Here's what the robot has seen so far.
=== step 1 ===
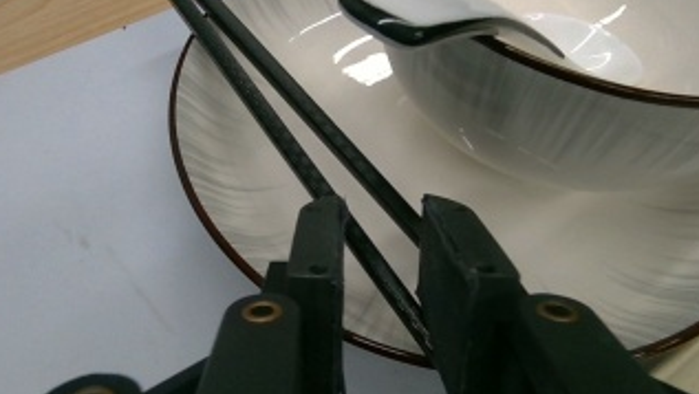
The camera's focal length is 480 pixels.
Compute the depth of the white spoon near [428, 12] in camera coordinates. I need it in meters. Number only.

0.072

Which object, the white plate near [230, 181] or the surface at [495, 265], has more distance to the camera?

white plate near [230, 181]

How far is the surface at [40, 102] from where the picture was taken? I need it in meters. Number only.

0.184

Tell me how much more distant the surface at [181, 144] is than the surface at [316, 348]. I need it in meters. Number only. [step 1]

0.056

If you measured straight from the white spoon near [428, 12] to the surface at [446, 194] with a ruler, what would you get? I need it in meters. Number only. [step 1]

0.088

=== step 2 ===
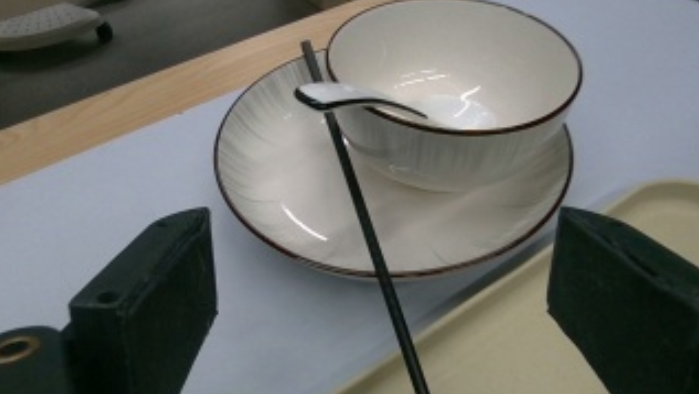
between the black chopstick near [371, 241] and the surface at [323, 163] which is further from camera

surface at [323, 163]

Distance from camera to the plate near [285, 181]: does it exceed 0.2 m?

yes

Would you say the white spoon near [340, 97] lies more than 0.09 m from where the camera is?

yes

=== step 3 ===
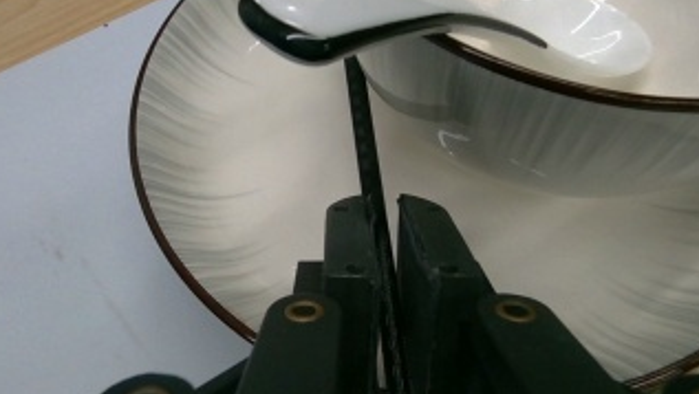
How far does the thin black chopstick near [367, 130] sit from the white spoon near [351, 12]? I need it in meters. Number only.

0.058

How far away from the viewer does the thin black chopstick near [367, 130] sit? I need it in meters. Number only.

0.119

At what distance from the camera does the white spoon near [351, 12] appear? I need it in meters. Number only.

0.062

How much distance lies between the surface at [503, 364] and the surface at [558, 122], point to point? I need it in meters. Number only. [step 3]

0.042

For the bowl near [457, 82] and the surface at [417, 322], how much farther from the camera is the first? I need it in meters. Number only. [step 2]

0.057

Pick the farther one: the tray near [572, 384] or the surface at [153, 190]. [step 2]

surface at [153, 190]

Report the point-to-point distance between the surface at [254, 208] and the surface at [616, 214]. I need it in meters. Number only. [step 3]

0.100

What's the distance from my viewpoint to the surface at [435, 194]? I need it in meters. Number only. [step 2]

0.248

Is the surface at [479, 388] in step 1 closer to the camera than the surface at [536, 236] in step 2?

yes

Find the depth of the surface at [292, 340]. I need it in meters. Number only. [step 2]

0.205

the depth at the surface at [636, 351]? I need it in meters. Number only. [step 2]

0.076

